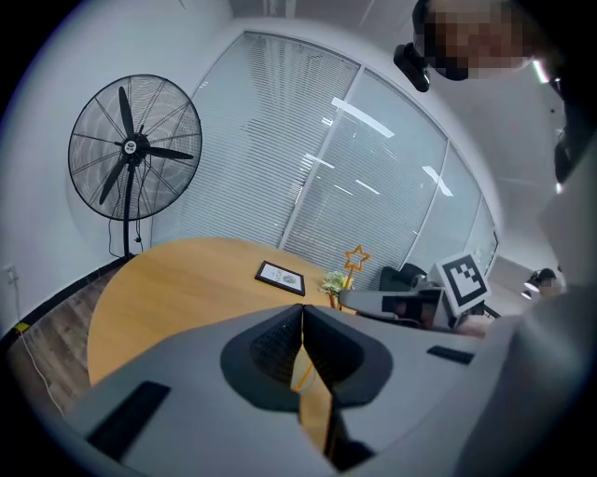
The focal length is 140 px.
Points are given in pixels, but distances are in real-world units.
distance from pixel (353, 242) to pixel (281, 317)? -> 104.2 centimetres
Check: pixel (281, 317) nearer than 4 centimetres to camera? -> no
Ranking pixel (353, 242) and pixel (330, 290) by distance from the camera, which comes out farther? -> pixel (353, 242)
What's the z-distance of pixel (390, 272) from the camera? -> 106.3 centimetres
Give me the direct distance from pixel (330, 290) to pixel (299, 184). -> 67.3 centimetres
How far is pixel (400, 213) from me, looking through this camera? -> 101.5 centimetres
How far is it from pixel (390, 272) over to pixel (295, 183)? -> 105.2 centimetres
